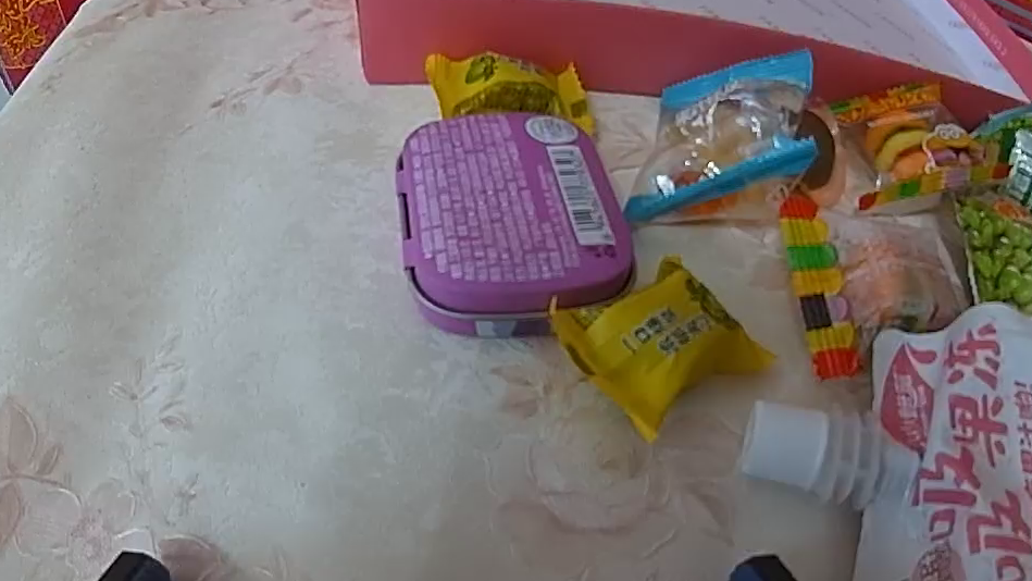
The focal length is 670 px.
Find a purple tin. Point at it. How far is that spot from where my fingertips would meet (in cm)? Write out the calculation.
Where the fingertips would meet: at (446, 542), depth ≈ 13.1 cm
Purple tin: at (513, 223), depth ≈ 13.6 cm
Ahead = object depth - fingertip depth = 13.6 - 13.1 = 0.5 cm
Right of the fingertips ≈ 1.4 cm
Down from the fingertips ≈ -6.5 cm
Total distance = sqrt(ahead^2 + right^2 + down^2) = sqrt(0.5^2 + 1.4^2 + (-6.5)^2) = 6.7 cm
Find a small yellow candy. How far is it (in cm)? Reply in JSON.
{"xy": [664, 336], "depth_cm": 12.1}
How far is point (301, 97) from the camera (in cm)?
18.4
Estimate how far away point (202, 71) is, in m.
0.194
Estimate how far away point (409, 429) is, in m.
0.129
